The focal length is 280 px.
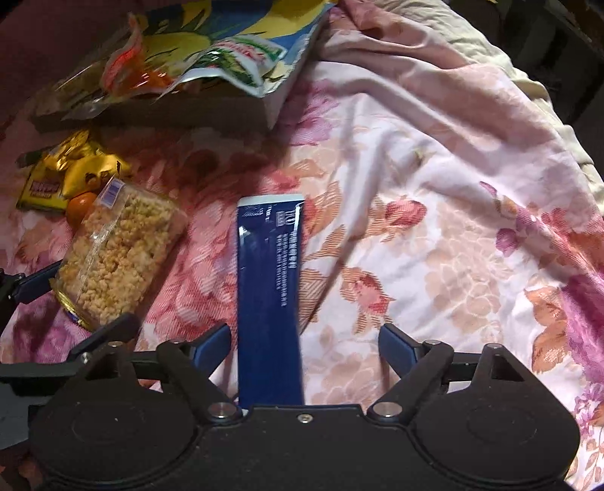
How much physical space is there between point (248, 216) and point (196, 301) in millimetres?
65

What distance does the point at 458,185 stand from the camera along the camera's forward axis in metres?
0.194

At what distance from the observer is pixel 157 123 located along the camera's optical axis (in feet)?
0.673

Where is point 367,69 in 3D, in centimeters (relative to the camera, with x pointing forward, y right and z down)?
(23.5, 6.3, -19.4)

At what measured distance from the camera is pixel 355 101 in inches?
8.82

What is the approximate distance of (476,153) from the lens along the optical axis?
201mm

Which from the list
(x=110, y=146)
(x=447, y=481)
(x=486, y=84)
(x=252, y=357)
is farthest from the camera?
(x=110, y=146)

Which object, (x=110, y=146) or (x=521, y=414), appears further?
(x=110, y=146)

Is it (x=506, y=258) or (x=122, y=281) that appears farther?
(x=506, y=258)

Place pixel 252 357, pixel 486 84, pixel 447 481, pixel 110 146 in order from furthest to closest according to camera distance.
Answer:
pixel 110 146 > pixel 486 84 > pixel 252 357 > pixel 447 481

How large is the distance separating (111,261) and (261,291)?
0.341ft

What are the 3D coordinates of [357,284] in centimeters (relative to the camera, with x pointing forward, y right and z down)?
(17.0, 3.2, 1.4)

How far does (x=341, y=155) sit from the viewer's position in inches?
8.03

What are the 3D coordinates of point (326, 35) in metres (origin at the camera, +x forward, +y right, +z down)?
(0.246, 0.024, -0.257)

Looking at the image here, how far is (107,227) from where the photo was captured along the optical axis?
0.522ft

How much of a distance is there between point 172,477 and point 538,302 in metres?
0.249

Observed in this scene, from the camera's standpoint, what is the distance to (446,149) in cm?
20.7

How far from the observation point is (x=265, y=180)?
0.643 feet

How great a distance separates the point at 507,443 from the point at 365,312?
0.127 meters

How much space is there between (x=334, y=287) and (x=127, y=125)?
24.2cm

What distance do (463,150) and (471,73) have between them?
3.34 inches

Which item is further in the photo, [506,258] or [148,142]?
[148,142]

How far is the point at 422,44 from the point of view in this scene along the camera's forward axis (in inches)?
7.96
